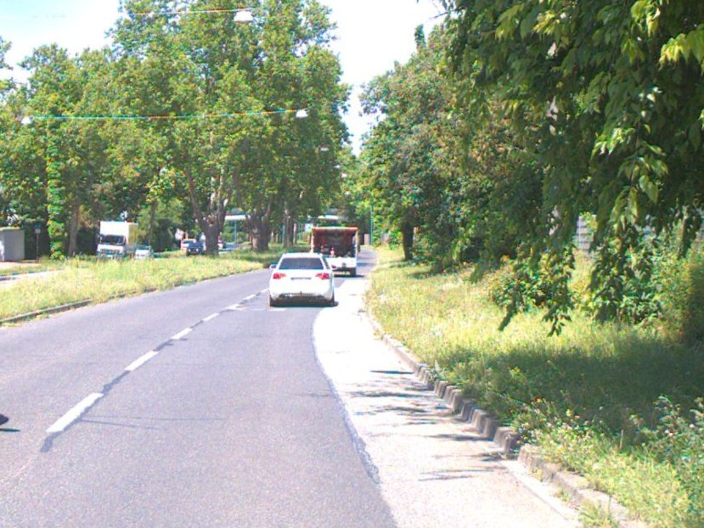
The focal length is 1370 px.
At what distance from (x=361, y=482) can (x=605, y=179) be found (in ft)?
10.7

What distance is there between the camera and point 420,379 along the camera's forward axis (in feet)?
56.1

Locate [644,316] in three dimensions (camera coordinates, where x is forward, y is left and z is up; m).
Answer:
(20.37, -4.26, -0.72)

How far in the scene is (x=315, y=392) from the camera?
15417 mm

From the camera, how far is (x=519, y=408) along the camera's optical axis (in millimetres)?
11753

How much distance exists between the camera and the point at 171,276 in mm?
51750

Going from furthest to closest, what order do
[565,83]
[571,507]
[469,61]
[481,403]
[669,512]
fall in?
[481,403] > [469,61] > [565,83] > [571,507] > [669,512]

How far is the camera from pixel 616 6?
8.45m

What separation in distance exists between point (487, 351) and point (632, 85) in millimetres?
7785

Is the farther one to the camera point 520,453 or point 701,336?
point 701,336

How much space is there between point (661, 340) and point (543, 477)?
830 cm

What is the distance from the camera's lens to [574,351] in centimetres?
1561

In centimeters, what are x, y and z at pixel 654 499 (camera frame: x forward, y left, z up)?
(771, -166, -124)

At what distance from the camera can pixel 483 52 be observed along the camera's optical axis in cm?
1239

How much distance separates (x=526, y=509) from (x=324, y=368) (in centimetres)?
1016

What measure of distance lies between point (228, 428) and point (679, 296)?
26.3 feet

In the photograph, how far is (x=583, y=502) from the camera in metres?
8.46

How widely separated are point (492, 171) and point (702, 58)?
34.2 meters

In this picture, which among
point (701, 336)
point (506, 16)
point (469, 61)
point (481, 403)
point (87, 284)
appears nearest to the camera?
point (506, 16)

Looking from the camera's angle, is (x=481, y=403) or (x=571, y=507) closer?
(x=571, y=507)

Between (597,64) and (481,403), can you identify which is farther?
(481,403)

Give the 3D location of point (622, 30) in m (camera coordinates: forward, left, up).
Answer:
(8.44, -1.64, 1.36)

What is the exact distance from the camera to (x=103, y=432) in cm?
1156
